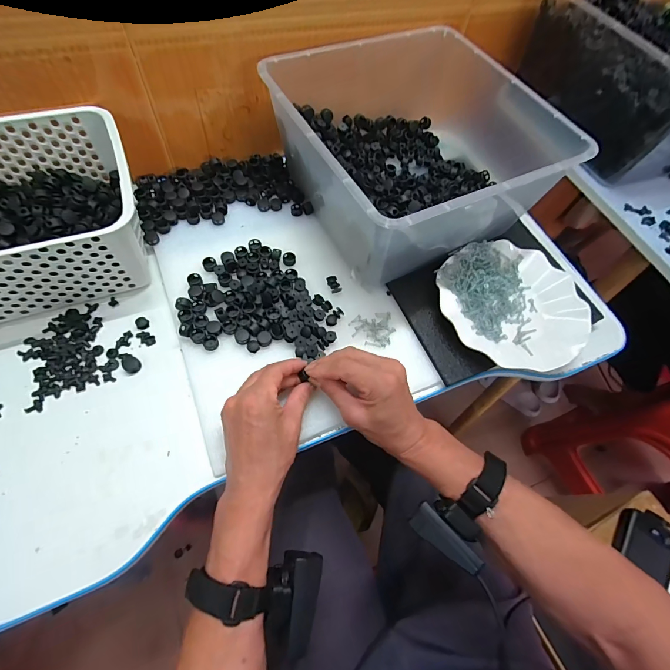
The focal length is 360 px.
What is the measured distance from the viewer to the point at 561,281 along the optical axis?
1.538ft

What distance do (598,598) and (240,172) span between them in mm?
610

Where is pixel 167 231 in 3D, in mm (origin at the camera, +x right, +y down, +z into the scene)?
(-222, -137, 472)

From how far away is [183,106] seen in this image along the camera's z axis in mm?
467

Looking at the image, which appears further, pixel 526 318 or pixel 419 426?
pixel 526 318

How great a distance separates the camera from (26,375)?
0.38 m

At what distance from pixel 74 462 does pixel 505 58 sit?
0.83 m

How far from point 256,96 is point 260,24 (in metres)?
0.08

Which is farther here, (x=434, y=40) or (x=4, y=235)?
(x=434, y=40)

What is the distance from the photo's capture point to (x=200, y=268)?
1.473 feet

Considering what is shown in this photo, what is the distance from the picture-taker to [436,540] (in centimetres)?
32.8

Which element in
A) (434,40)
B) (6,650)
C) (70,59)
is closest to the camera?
(70,59)

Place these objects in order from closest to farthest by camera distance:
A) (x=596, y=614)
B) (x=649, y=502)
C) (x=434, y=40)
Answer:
(x=596, y=614)
(x=434, y=40)
(x=649, y=502)

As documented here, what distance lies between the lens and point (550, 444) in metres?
0.96

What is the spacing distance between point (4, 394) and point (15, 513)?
123mm

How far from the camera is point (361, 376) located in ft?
1.09

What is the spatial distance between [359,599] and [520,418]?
85.1 centimetres

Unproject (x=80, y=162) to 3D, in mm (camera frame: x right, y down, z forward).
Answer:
(-329, -223, 462)

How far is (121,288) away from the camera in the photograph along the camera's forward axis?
1.418ft

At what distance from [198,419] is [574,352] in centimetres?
43.7

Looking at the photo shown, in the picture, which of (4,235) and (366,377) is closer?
(366,377)

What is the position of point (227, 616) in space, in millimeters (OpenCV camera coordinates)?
(-82, 213, 271)

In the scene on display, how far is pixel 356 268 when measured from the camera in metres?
0.46
